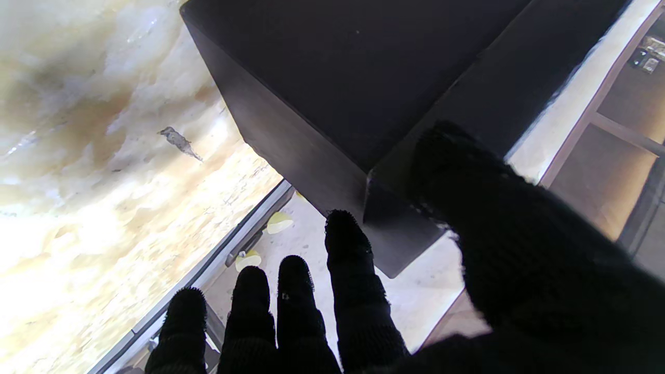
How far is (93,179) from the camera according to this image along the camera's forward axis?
16.3 cm

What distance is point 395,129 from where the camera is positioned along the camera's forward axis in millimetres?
108

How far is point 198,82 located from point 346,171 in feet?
0.379

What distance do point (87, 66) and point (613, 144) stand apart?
0.756m

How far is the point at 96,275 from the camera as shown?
0.237 meters

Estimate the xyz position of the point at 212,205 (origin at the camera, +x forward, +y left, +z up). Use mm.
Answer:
(324, 122, -23)

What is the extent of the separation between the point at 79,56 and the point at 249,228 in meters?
0.407

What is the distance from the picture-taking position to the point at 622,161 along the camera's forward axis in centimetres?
49.6

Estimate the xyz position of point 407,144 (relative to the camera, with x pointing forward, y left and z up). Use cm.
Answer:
(10.6, -3.3, 1.6)

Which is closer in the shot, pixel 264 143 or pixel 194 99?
pixel 194 99

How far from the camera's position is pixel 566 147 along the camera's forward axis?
517mm

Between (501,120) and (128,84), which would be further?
(128,84)

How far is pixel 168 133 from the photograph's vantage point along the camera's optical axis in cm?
18.5

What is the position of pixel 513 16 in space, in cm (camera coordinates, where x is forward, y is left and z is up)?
(11.7, -8.0, 7.0)

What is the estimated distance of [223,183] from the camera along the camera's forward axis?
30.3 centimetres

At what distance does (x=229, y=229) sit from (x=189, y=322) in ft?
1.097

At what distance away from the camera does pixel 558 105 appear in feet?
1.850

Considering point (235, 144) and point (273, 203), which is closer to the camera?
point (235, 144)

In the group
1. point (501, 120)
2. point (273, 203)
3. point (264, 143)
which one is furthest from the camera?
point (273, 203)

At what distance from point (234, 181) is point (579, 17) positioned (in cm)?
29.4

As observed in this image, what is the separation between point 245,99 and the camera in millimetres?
157

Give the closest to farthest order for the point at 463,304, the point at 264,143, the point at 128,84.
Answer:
the point at 128,84 < the point at 264,143 < the point at 463,304

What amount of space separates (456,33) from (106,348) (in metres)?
0.522
